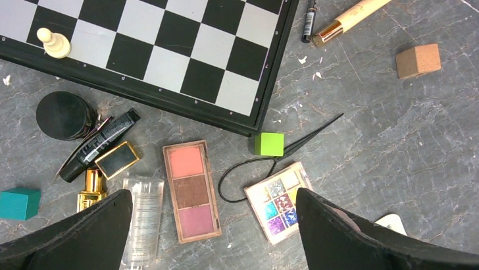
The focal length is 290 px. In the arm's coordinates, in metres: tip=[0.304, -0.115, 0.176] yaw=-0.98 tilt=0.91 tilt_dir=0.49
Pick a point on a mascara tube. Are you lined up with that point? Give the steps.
Mascara tube: pixel (100, 143)
Where the gripper would land, going straight down: (195, 179)
Offset right in the image ≈ -0.093 m
Offset up in the image ≈ 0.037 m
Image right, in the arm's axes = (cos(yaw), sin(yaw)) = (cos(-0.98), sin(-0.98)) = (0.557, -0.830)
Image up, in the arm's axes = (-sin(yaw), cos(yaw)) = (0.830, 0.557)
Move = offset right × image right + offset up × image up = -0.093 × (0.557, -0.830) + 0.037 × (0.830, 0.557) = (-0.021, 0.098) m
Target = tip + move = (0.304, -0.115) + (-0.021, 0.098) = (0.283, -0.017) m
Distance to move = √((-0.021)² + 0.098²) = 0.100 m
Lined up (within 0.02 m)? 0.100 ≥ 0.02, so no
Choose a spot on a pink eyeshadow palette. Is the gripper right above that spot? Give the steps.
Pink eyeshadow palette: pixel (191, 191)
Where the gripper would land, going straight down: (195, 179)
Offset right in the image ≈ -0.004 m
Offset up in the image ≈ -0.013 m
Image right, in the arm's axes = (cos(yaw), sin(yaw)) = (cos(-0.98), sin(-0.98)) = (0.557, -0.830)
Image up, in the arm's axes = (-sin(yaw), cos(yaw)) = (0.830, 0.557)
Move = offset right × image right + offset up × image up = -0.004 × (0.557, -0.830) + (-0.013) × (0.830, 0.557) = (-0.013, -0.004) m
Target = tip + move = (0.304, -0.115) + (-0.013, -0.004) = (0.291, -0.119) m
Distance to move = √((-0.013)² + (-0.004)²) = 0.014 m
Lined up (within 0.02 m)? 0.014 < 0.02, so yes
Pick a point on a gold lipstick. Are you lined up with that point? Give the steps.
Gold lipstick: pixel (90, 188)
Where the gripper would land, going straight down: (195, 179)
Offset right in the image ≈ -0.105 m
Offset up in the image ≈ -0.006 m
Image right, in the arm's axes = (cos(yaw), sin(yaw)) = (cos(-0.98), sin(-0.98)) = (0.557, -0.830)
Image up, in the arm's axes = (-sin(yaw), cos(yaw)) = (0.830, 0.557)
Move = offset right × image right + offset up × image up = -0.105 × (0.557, -0.830) + (-0.006) × (0.830, 0.557) = (-0.063, 0.084) m
Target = tip + move = (0.304, -0.115) + (-0.063, 0.084) = (0.241, -0.031) m
Distance to move = √((-0.063)² + 0.084²) = 0.105 m
Lined up (within 0.02 m)? 0.105 ≥ 0.02, so no
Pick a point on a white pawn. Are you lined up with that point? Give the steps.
White pawn: pixel (56, 43)
Where the gripper would land, going straight down: (195, 179)
Offset right in the image ≈ -0.121 m
Offset up in the image ≈ 0.121 m
Image right, in the arm's axes = (cos(yaw), sin(yaw)) = (cos(-0.98), sin(-0.98)) = (0.557, -0.830)
Image up, in the arm's axes = (-sin(yaw), cos(yaw)) = (0.830, 0.557)
Move = offset right × image right + offset up × image up = -0.121 × (0.557, -0.830) + 0.121 × (0.830, 0.557) = (0.033, 0.168) m
Target = tip + move = (0.304, -0.115) + (0.033, 0.168) = (0.337, 0.053) m
Distance to move = √(0.033² + 0.168²) = 0.171 m
Lined up (within 0.02 m)? 0.171 ≥ 0.02, so no
